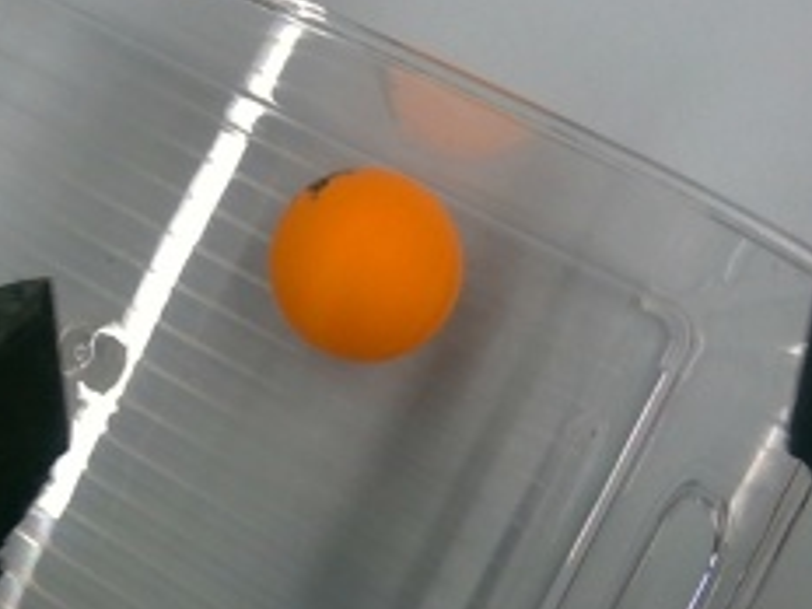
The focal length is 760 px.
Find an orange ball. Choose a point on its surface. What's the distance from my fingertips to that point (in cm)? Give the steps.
Where the fingertips would meet: pixel (425, 309), depth ≈ 11.4 cm
Orange ball: pixel (369, 250), depth ≈ 14.7 cm
Ahead = object depth - fingertip depth = 14.7 - 11.4 = 3.3 cm
Right of the fingertips ≈ -0.8 cm
Down from the fingertips ≈ -0.9 cm
Total distance = √(ahead² + right² + down²) = √(3.3² + (-0.8)² + (-0.9)²) = 3.5 cm
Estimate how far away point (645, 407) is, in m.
0.179
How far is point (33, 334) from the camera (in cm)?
8.0
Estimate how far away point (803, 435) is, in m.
0.087
